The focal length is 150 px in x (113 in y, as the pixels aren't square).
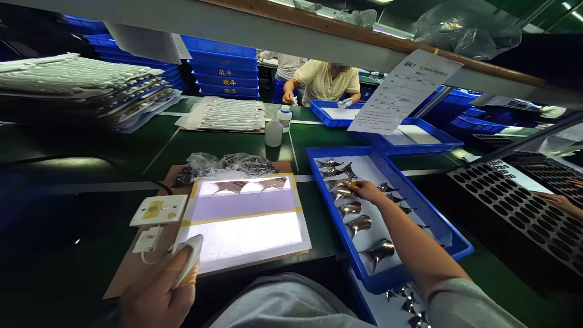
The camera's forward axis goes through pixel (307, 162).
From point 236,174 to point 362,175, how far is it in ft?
1.62

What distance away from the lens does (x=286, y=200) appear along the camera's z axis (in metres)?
0.45

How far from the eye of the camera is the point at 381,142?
69.5 cm

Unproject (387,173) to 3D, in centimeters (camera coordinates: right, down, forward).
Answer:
(35.6, 6.3, 64.6)

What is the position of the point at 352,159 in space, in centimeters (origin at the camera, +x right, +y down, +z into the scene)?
(20.8, -1.8, 67.4)

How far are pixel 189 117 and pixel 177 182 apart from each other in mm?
502

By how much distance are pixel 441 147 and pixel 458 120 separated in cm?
65.6

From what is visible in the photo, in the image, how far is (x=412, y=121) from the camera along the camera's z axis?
3.454 ft

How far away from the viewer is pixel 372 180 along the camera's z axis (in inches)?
24.46

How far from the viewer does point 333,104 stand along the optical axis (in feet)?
3.85

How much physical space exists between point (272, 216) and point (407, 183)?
0.52m

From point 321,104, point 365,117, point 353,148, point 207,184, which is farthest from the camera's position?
point 321,104

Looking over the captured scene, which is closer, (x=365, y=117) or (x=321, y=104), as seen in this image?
(x=365, y=117)

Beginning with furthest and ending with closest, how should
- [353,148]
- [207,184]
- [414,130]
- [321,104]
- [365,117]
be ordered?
[321,104] > [414,130] > [353,148] > [207,184] > [365,117]

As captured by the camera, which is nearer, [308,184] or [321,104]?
[308,184]

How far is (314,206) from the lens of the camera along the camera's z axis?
529 millimetres

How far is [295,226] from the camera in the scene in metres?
0.40

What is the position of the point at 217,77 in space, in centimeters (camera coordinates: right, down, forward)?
(-55.0, -69.2, 89.1)

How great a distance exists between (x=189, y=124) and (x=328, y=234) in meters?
0.85

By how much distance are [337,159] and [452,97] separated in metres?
1.04

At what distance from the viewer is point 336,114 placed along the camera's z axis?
1108mm

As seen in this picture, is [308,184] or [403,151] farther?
[403,151]

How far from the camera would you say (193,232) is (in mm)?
347
